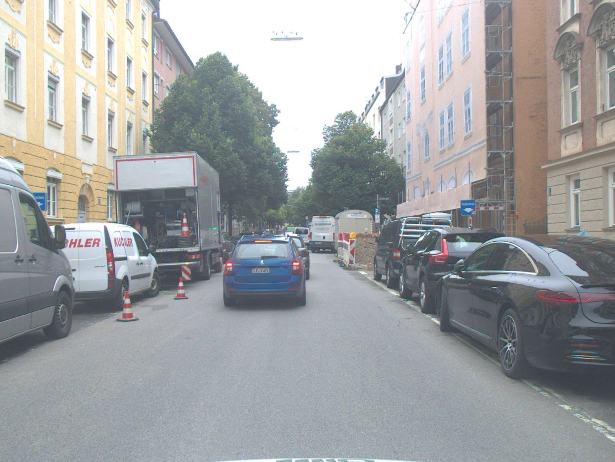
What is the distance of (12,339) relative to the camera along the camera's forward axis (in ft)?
24.8

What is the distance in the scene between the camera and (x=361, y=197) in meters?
52.8

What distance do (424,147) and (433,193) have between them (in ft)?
11.8

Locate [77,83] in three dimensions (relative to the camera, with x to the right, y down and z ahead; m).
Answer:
(-10.37, -6.31, 27.77)

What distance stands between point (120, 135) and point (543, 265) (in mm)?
30957

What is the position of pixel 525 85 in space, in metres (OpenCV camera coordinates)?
(9.27, -5.89, 26.69)

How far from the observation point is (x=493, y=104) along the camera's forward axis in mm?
27152

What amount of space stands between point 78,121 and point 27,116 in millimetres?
5431

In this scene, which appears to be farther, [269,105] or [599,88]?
[269,105]

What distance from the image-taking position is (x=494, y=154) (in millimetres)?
27865

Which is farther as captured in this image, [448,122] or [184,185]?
[448,122]

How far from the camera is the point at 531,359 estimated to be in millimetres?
6538

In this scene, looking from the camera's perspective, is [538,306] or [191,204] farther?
[191,204]

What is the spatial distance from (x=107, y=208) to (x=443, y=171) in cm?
1816

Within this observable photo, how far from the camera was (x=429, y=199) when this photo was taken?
34588 millimetres

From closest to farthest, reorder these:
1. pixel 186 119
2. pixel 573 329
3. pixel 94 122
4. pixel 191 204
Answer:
pixel 573 329, pixel 191 204, pixel 94 122, pixel 186 119

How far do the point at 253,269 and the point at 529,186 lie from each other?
708 inches

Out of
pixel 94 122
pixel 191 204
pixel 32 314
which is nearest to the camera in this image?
pixel 32 314

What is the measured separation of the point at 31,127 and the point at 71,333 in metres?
15.7

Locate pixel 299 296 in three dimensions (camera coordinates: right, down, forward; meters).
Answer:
(-0.16, 1.23, 12.32)

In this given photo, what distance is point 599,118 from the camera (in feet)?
63.6

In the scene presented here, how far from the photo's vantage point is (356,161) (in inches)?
2127

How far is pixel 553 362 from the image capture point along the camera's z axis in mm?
6097
